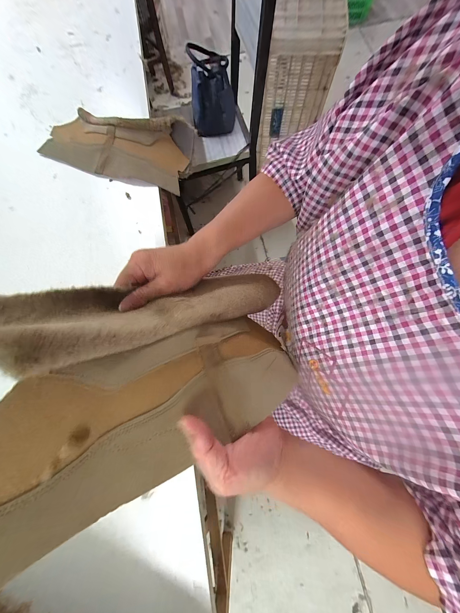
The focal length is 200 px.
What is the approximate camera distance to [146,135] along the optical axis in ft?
1.378

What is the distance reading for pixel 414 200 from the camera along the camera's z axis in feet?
0.497

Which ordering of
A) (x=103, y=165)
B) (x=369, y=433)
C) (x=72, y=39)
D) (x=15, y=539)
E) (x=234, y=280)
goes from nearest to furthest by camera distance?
(x=15, y=539) < (x=369, y=433) < (x=234, y=280) < (x=103, y=165) < (x=72, y=39)

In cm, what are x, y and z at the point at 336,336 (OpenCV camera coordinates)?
(11.3, 3.2, 21.1)

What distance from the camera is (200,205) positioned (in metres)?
1.237

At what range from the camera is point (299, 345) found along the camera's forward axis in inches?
9.78

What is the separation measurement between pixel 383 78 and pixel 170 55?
2.342 meters

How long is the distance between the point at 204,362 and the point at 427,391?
17.8cm

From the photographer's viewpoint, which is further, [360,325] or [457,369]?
[360,325]

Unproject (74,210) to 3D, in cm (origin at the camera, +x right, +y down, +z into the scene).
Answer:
(-33.0, -20.3, 42.3)

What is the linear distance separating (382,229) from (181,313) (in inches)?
7.71

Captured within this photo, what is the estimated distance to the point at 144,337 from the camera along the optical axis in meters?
0.173

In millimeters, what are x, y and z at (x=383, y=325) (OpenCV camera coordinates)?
(142, 17, 184)

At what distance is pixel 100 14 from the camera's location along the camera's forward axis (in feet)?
2.045

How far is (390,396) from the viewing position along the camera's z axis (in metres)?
0.172

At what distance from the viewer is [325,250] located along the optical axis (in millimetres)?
211

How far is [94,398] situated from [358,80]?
0.371 metres

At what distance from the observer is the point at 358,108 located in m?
0.184

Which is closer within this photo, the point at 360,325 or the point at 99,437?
the point at 99,437

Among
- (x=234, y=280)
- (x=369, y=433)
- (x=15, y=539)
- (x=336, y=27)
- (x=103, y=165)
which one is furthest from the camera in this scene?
(x=336, y=27)

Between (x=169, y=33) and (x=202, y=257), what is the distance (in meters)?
2.695

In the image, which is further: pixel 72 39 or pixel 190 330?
pixel 72 39

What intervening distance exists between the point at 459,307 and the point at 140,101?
931 millimetres
